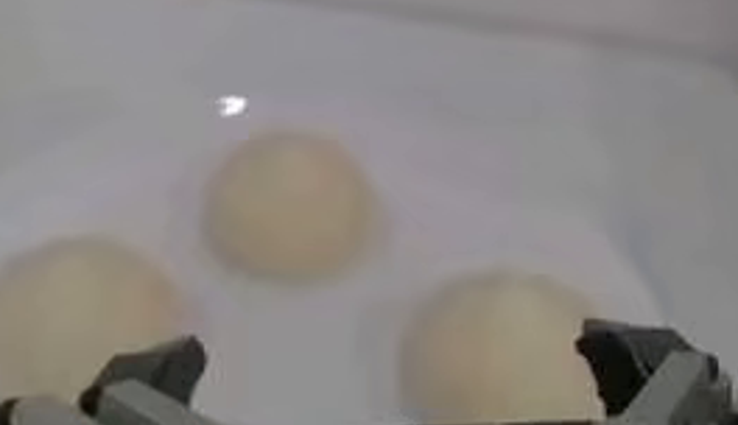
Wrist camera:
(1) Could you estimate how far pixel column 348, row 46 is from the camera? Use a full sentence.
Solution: The camera sees pixel column 348, row 46 at a depth of 647 mm.
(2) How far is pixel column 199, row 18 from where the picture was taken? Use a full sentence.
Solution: As far as I can tell, pixel column 199, row 18 is 648 mm from the camera.
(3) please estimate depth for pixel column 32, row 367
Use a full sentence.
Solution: Measured from the camera, pixel column 32, row 367 is 375 mm away.
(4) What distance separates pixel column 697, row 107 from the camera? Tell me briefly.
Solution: The depth of pixel column 697, row 107 is 640 mm.
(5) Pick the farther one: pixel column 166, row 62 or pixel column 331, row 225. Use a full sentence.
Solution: Of pixel column 166, row 62 and pixel column 331, row 225, the one farther from the camera is pixel column 166, row 62.
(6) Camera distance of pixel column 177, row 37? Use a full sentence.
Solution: The estimated depth of pixel column 177, row 37 from the camera is 624 mm.
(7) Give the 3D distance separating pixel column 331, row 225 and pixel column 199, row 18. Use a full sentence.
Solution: The distance separating pixel column 331, row 225 and pixel column 199, row 18 is roughly 246 mm.
